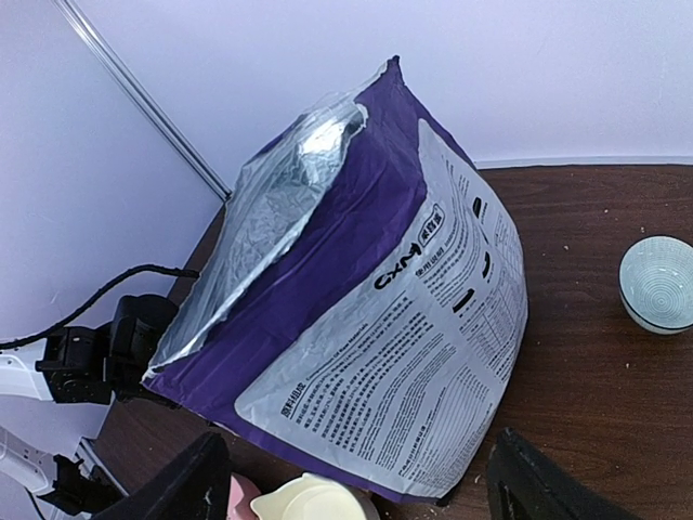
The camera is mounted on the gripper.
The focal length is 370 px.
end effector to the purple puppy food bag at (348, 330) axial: 86 mm
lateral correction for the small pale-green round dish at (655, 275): Right
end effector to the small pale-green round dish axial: 212 mm
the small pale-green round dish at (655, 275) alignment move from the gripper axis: 330 mm right / 54 mm down
